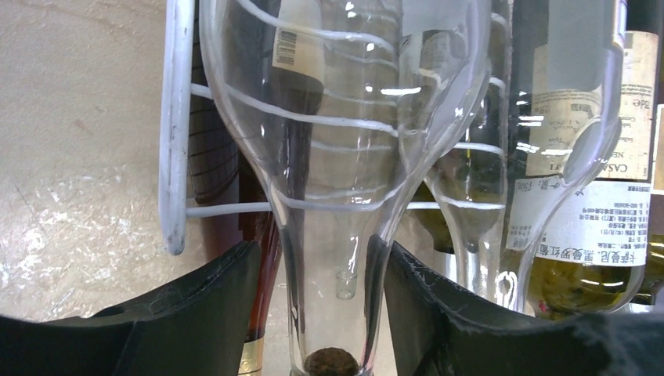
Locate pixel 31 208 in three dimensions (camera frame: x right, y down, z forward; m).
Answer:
(-0.174, 0.010, 0.190)

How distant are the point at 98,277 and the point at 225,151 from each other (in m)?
0.12

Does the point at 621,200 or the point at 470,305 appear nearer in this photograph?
the point at 470,305

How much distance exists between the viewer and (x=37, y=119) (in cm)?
18.9

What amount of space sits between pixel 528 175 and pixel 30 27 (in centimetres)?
28.7

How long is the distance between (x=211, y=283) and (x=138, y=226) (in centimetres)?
15.3

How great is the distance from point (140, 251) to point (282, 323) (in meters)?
0.12

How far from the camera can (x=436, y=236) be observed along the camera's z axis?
28.8cm

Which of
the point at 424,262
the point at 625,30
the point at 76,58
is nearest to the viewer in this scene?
the point at 625,30

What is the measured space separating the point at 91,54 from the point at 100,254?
4.80 inches

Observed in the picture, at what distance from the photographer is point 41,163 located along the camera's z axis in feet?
0.63

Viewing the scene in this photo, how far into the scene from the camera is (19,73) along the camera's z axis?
18.5 cm

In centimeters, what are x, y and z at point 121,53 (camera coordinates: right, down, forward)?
(-13.4, -8.6, 20.7)

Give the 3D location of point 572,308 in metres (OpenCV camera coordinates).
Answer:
(0.140, 0.069, 0.197)

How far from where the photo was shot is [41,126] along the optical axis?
0.19 meters

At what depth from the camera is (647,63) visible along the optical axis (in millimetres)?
175

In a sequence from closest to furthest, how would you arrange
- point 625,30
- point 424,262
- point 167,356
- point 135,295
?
point 167,356 → point 625,30 → point 135,295 → point 424,262

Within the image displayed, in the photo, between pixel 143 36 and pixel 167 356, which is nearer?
pixel 167 356

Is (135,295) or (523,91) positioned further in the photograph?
(135,295)

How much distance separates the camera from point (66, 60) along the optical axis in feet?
0.64

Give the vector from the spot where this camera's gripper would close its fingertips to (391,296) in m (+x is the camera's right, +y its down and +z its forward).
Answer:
(0.027, 0.012, -0.031)

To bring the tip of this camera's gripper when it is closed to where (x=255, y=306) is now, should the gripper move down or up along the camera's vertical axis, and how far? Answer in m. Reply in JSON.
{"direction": "down", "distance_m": 0.045}

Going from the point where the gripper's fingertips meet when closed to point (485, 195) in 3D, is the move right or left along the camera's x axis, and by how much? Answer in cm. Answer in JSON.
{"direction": "right", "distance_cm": 9.0}

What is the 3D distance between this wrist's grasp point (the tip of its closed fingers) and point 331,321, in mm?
33

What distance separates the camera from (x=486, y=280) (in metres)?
0.18

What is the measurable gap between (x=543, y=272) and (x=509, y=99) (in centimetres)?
10.4

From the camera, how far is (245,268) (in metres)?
0.12
